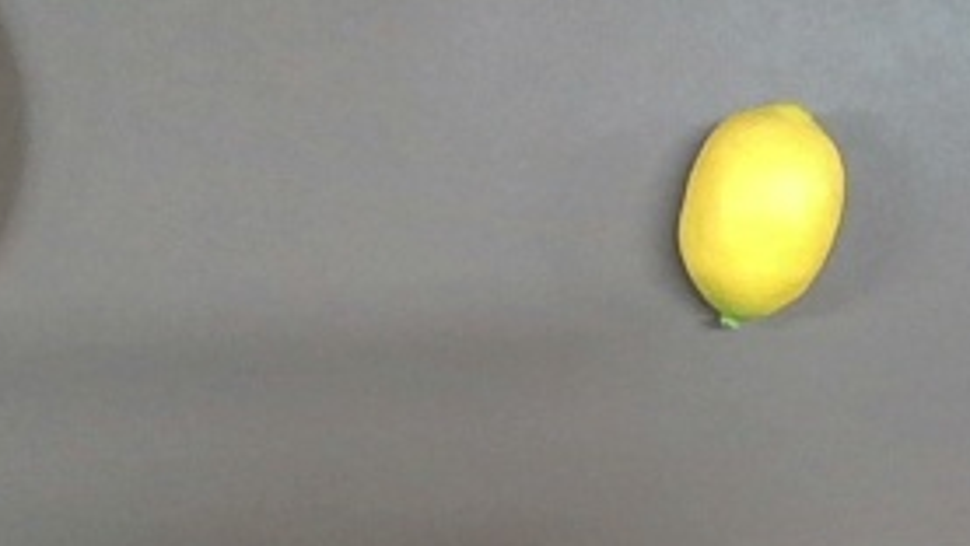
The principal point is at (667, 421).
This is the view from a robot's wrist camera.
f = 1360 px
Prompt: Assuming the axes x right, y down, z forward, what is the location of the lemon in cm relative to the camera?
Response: (3.7, -8.3, 51.8)

